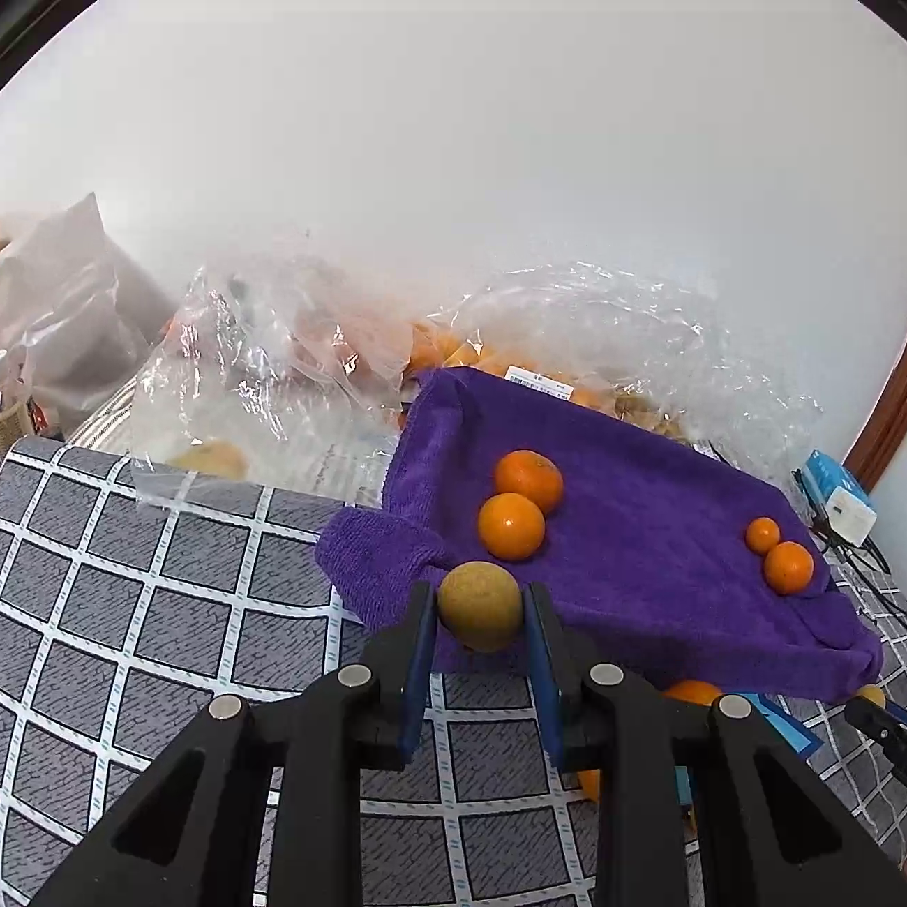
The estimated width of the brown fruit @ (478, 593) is 0.02 m.
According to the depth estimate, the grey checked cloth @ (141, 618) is 0.13 m from the camera.
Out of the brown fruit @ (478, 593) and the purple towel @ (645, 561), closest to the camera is the brown fruit.
